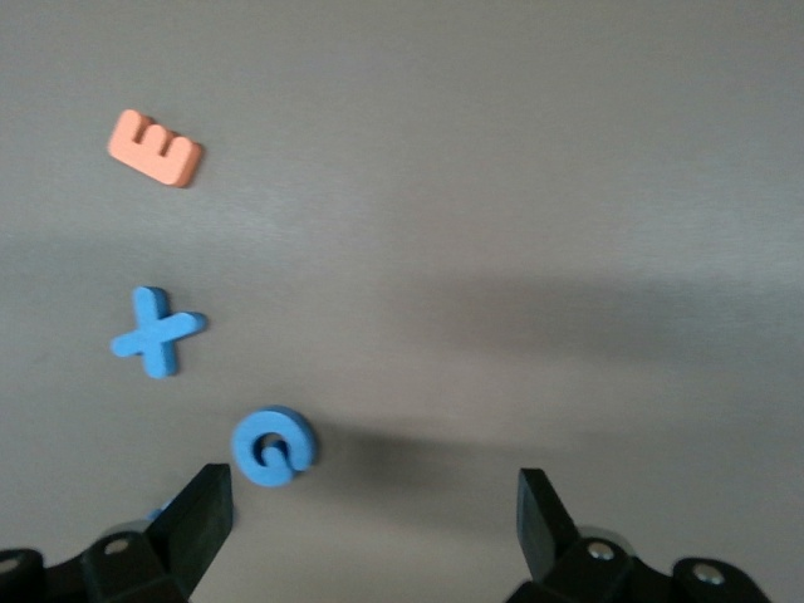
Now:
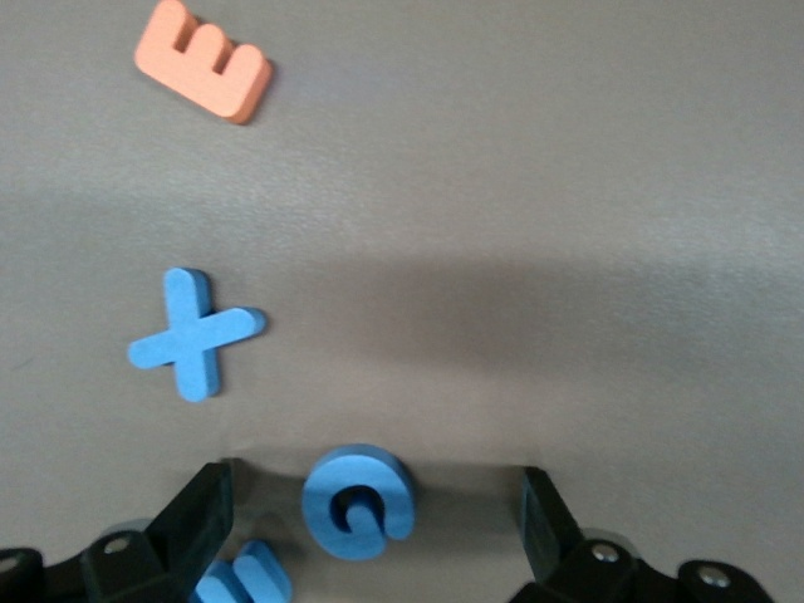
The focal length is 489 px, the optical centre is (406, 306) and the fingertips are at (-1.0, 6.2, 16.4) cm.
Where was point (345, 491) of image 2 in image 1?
[261, 436]
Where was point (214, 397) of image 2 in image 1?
[172, 376]
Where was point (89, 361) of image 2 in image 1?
[86, 354]
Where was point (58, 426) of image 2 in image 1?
[66, 401]
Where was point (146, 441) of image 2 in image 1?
[127, 409]
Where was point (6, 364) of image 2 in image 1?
[30, 359]
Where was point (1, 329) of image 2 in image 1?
[25, 334]
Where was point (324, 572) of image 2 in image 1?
[255, 499]
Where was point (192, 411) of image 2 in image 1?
[158, 386]
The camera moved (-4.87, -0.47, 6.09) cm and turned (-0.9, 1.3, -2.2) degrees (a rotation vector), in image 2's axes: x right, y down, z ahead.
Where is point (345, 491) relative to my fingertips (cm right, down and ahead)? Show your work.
Same point in image 1: (261, 436)
Lens distortion: small
Without the rotation = (261, 436) rotated by (0.9, -1.3, 2.2) degrees = (245, 423)
Disparity in x = 245 - 345 = -100 px
Pixels from centre = 245 - 406 = -161 px
Depth = (focal length * move right - pixels from centre * move ahead) / disparity = (489 * (-4.87) - (-161) * 6.09) / (-100) = (-2381.43 - (-980.49)) / (-100) = -1400.94 / (-100) = 14.0 cm
Right of the camera = (x - centre x) * depth / focal length = (345 - 406) * 14.0 / 489 = -1.7 cm
Down from the camera = (y - centre y) * depth / focal length = (491 - 306) * 14.0 / 489 = 5.3 cm
From the fingertips = (right, down, depth) - fingertips = (-1.7, 5.3, 14.0) - (-1.0, 6.2, 16.4) = (-0.7, -0.9, -2.4) cm
Between the fingers? maybe
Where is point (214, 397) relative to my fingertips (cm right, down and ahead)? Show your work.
Same point in image 1: (172, 376)
Lens distortion: small
Without the rotation = (172, 376) rotated by (0.9, -1.3, 2.2) degrees = (156, 360)
Disparity in x = 156 - 214 = -58 px
Pixels from centre = 156 - 406 = -250 px
Depth = (focal length * move right - pixels from centre * move ahead) / disparity = (489 * (-4.87) - (-250) * 6.09) / (-58) = (-2381.43 - (-1522.5)) / (-58) = -858.93 / (-58) = 14.8 cm
Right of the camera = (x - centre x) * depth / focal length = (214 - 406) * 14.8 / 489 = -5.8 cm
Down from the camera = (y - centre y) * depth / focal length = (397 - 306) * 14.8 / 489 = 2.8 cm
From the fingertips = (right, down, depth) - fingertips = (-5.8, 2.8, 14.8) - (-1.0, 6.2, 16.4) = (-4.8, -3.4, -1.6) cm
Between the fingers? no
